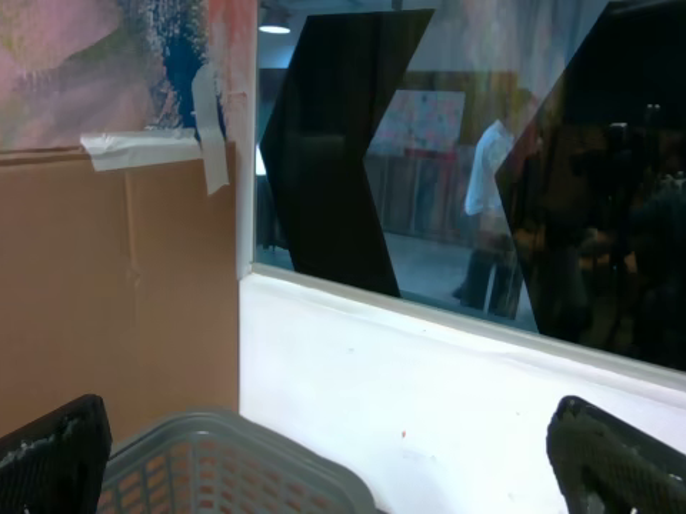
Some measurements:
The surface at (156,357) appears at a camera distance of 71 centimetres.
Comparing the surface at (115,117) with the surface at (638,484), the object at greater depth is the surface at (115,117).
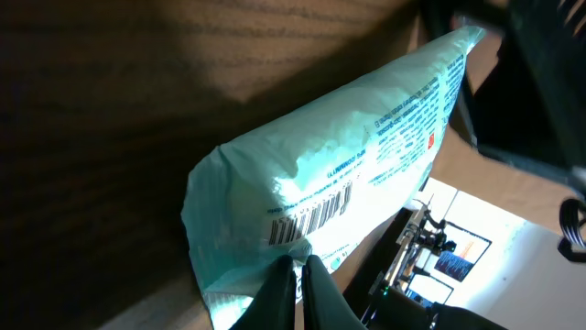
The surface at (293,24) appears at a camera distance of 7 centimetres.
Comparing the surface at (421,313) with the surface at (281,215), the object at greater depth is the surface at (421,313).
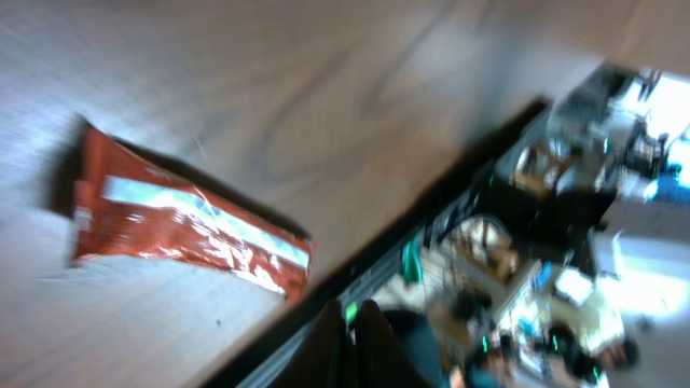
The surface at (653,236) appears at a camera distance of 29 centimetres.
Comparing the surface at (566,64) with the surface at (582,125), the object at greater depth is the surface at (582,125).
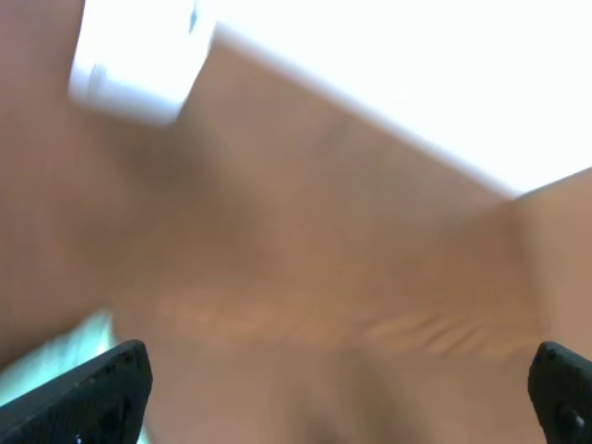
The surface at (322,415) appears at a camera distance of 37 centimetres.
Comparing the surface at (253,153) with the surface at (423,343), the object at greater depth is the surface at (423,343).
